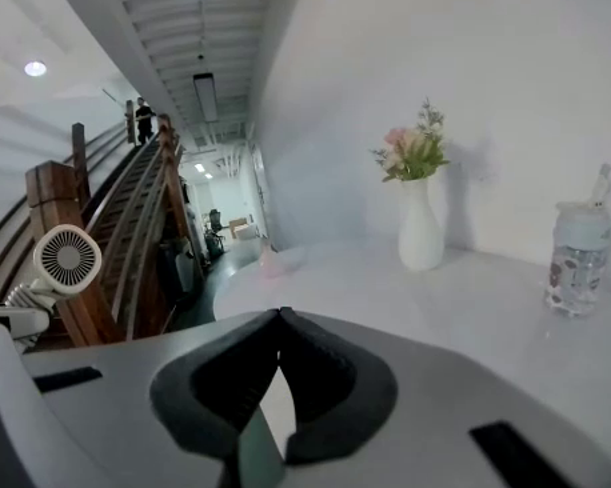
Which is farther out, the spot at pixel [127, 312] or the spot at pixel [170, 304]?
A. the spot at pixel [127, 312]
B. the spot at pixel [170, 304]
B. the spot at pixel [170, 304]

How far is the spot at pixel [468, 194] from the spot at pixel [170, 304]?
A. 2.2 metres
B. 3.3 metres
A. 2.2 metres

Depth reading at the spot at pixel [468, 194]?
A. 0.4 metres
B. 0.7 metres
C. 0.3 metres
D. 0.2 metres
A. 0.4 metres

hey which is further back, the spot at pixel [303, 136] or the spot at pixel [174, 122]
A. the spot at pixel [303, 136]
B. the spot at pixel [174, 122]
B. the spot at pixel [174, 122]

